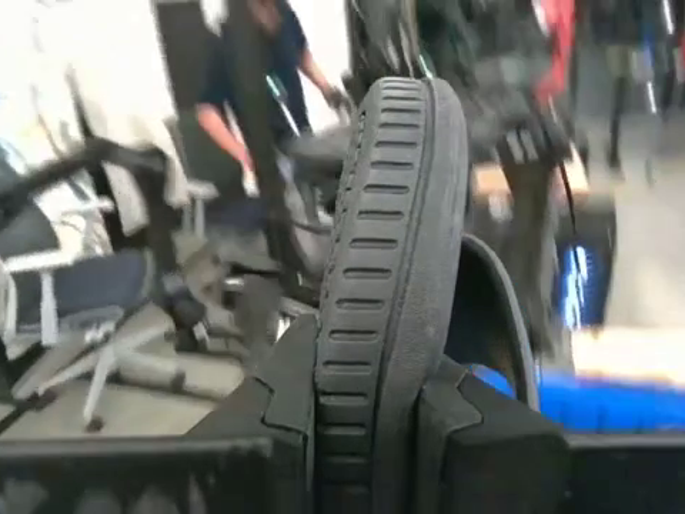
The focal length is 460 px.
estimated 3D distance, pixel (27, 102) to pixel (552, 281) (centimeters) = 220
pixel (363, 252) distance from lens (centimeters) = 8
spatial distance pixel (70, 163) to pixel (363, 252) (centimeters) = 76
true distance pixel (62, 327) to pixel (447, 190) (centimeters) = 196
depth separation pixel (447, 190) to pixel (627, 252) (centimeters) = 258
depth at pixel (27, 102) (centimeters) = 192
